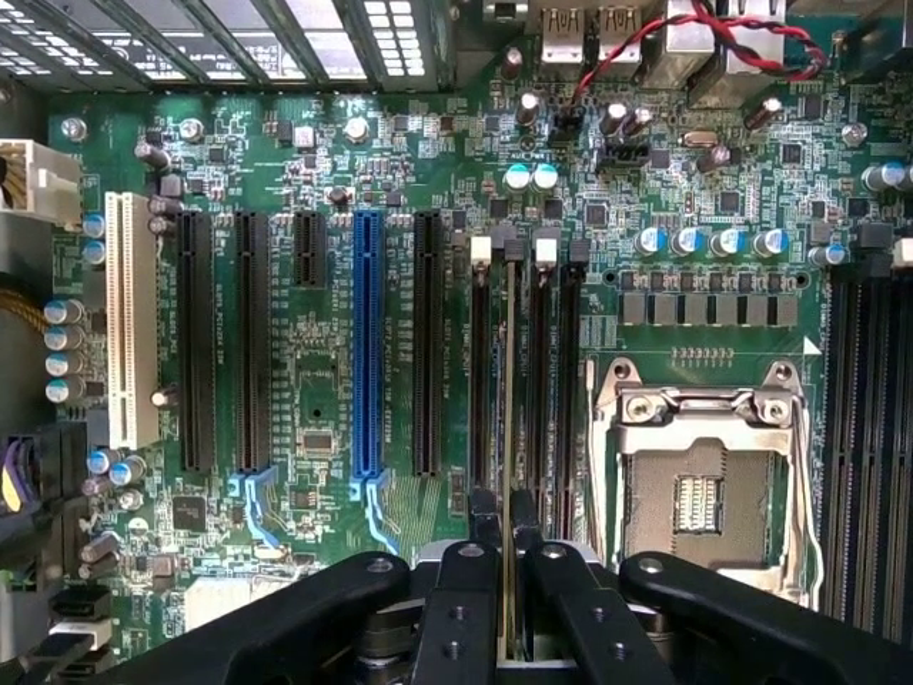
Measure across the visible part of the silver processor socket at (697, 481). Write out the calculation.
Real span ≈ 6.5 cm
Opposite edges: (619, 480), (810, 484)
Span in the image = √((810 - 619)² + (484 - 480)²) = 191 px
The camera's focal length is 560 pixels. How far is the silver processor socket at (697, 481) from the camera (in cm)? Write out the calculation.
Distance = focal length × real span / span in the image = 560 × 6.5 / 191 = 19.1 cm
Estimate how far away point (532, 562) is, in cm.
11.0
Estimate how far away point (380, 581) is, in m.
0.098
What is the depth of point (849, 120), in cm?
19.1
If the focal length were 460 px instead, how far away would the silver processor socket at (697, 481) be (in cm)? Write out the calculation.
Distance = focal length × real span / span in the image = 460 × 6.5 / 191 = 15.7 cm
